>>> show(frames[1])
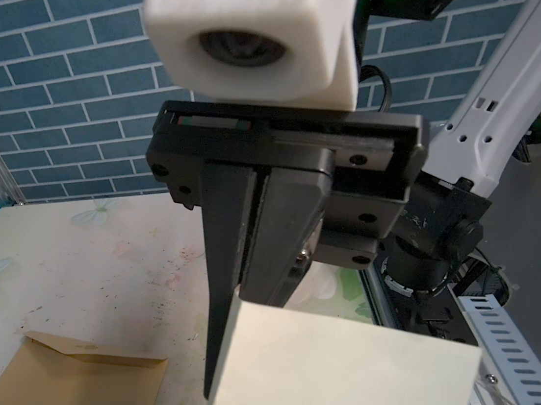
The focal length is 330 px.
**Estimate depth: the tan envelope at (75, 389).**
13.4 in

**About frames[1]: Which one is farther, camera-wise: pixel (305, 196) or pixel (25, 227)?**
pixel (25, 227)

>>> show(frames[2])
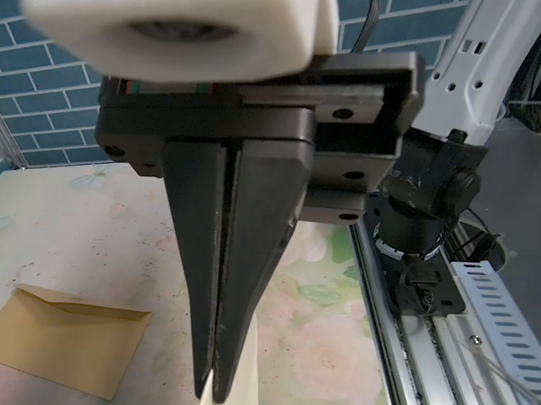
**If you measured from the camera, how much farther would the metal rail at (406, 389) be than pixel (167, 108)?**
9.0 in

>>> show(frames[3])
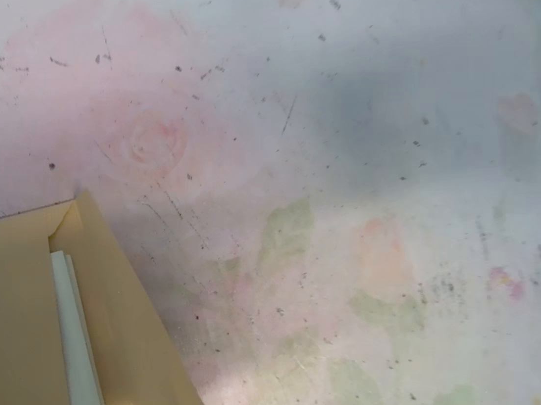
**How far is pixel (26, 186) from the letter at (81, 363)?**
3.5 in

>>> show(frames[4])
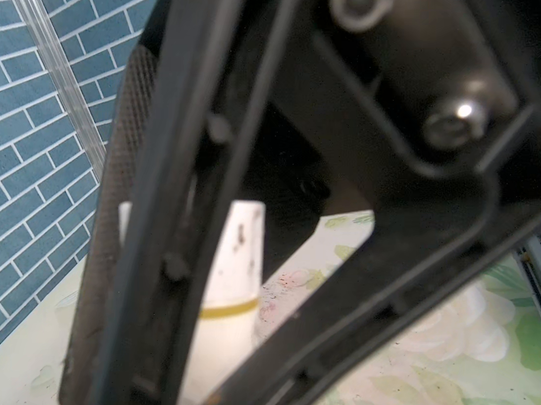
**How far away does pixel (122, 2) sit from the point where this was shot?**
22.8 in

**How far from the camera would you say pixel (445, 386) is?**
13.0 in

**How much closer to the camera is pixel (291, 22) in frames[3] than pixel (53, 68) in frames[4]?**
14.8 in

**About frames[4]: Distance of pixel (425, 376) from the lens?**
13.4 in

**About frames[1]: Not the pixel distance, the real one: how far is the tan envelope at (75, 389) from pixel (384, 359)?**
15.7 in

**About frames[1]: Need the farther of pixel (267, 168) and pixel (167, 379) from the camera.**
pixel (167, 379)

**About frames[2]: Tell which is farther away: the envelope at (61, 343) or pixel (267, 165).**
the envelope at (61, 343)

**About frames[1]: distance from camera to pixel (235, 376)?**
3.4 in

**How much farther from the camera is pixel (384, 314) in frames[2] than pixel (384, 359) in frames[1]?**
11.9 in

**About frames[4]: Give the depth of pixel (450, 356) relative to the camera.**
14.0 in

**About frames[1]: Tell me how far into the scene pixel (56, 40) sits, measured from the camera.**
21.4 in

